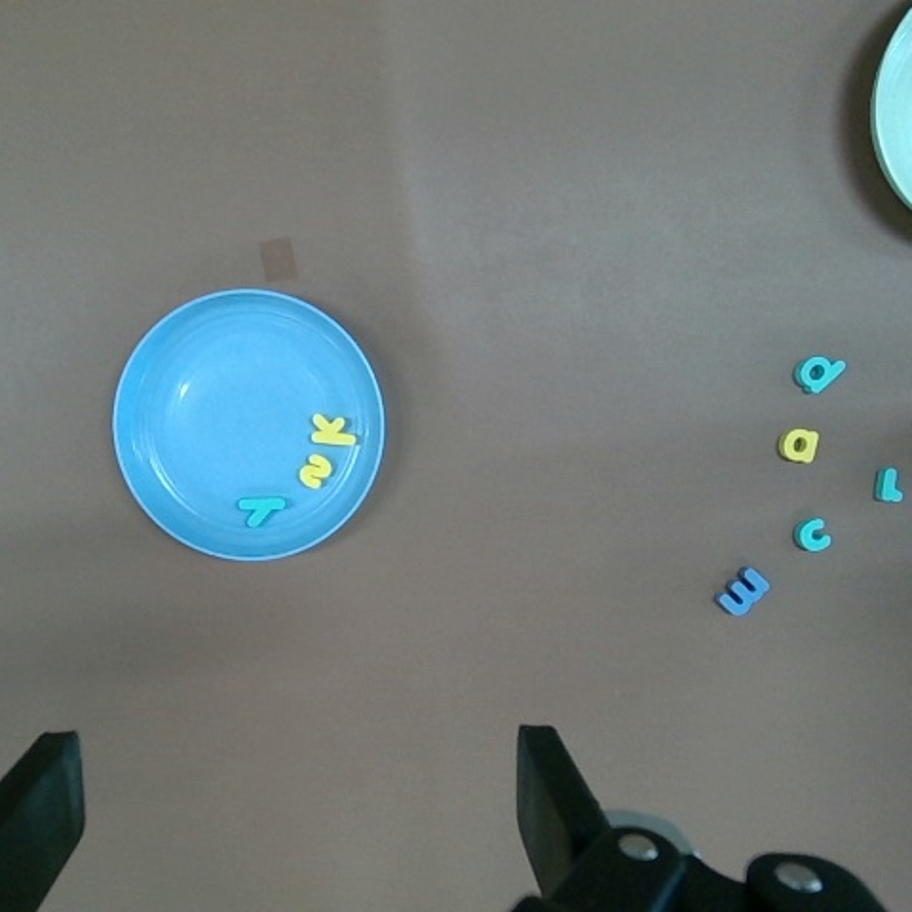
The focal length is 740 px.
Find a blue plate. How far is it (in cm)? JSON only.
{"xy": [249, 422], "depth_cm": 55.5}
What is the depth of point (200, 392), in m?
0.552
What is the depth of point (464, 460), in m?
0.564
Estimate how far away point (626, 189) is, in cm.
53.9
